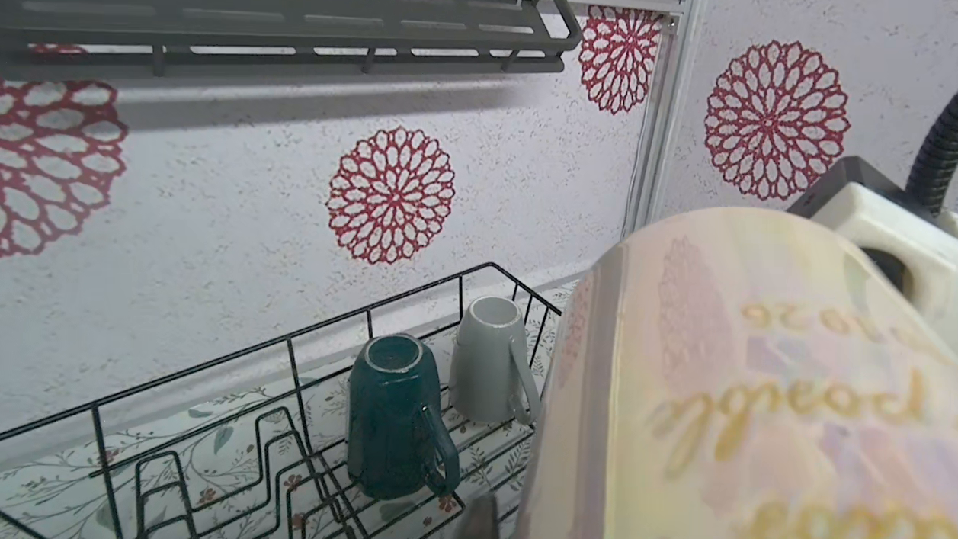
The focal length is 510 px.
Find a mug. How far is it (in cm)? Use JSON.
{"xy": [402, 441], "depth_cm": 41.1}
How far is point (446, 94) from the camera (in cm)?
60.5
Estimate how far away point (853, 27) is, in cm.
61.6
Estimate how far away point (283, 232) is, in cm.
54.5
